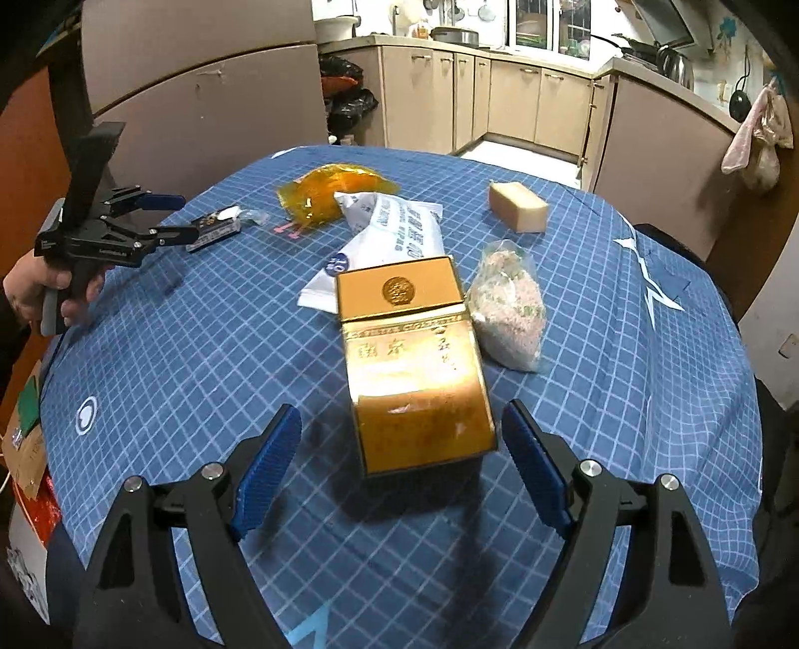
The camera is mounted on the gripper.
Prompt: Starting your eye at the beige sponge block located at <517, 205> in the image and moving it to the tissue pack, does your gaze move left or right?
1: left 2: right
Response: 1

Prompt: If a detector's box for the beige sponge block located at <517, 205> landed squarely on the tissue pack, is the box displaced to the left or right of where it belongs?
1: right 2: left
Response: 2

